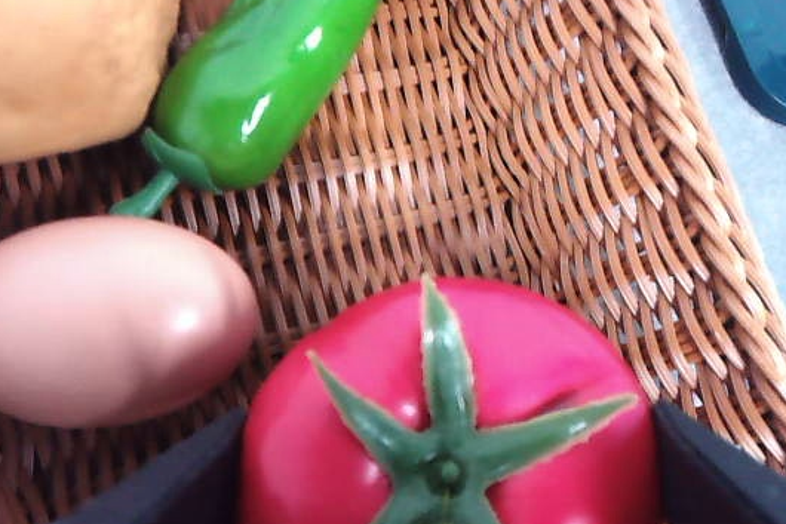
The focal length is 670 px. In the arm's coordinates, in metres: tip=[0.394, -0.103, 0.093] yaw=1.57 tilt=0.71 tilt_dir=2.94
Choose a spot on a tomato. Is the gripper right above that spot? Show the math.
Tomato: at (579, 512)
Spot straight below the gripper: (458, 423)
Offset right in the image ~ 0.015 m
Offset up in the image ~ -0.015 m
Image right, in the arm's axes = (cos(yaw), sin(yaw)) = (cos(1.57), sin(1.57)) = (0.001, 1.000)
Image up, in the arm's axes = (-sin(yaw), cos(yaw)) = (-1.000, 0.001)
Move = offset right * image right + offset up * image up = 0.015 * (0.001, 1.000) + (-0.015) * (-1.000, 0.001) = (0.015, 0.015) m
New position = tip + move = (0.394, -0.103) + (0.015, 0.015) = (0.409, -0.088) m
Length of the move = sqrt(0.015**2 + 0.015**2) = 0.021 m
Lined up (within 0.02 m)? 0.021 >= 0.02, so no
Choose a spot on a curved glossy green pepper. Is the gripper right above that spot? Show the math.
Curved glossy green pepper: at (239, 98)
Spot straight below the gripper: (458, 423)
Offset right in the image ~ -0.048 m
Offset up in the image ~ 0.075 m
Image right, in the arm's axes = (cos(yaw), sin(yaw)) = (cos(1.57), sin(1.57)) = (0.001, 1.000)
Image up, in the arm's axes = (-sin(yaw), cos(yaw)) = (-1.000, 0.001)
Move = offset right * image right + offset up * image up = -0.048 * (0.001, 1.000) + 0.075 * (-1.000, 0.001) = (-0.075, -0.048) m
New position = tip + move = (0.394, -0.103) + (-0.075, -0.048) = (0.319, -0.151) m
Length of the move = sqrt((-0.075)**2 + (-0.048)**2) = 0.089 m
Lined up (within 0.02 m)? 0.089 >= 0.02, so no
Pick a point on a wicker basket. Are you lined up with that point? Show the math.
Wicker basket: at (512, 131)
Spot straight below the gripper: (458, 423)
Offset right in the image ~ 0.024 m
Offset up in the image ~ 0.087 m
Image right, in the arm's axes = (cos(yaw), sin(yaw)) = (cos(1.57), sin(1.57)) = (0.001, 1.000)
Image up, in the arm's axes = (-sin(yaw), cos(yaw)) = (-1.000, 0.001)
Move = offset right * image right + offset up * image up = 0.024 * (0.001, 1.000) + 0.087 * (-1.000, 0.001) = (-0.087, 0.024) m
New position = tip + move = (0.394, -0.103) + (-0.087, 0.024) = (0.307, -0.079) m
Length of the move = sqrt((-0.087)**2 + 0.024**2) = 0.090 m
Lined up (within 0.02 m)? 0.090 >= 0.02, so no
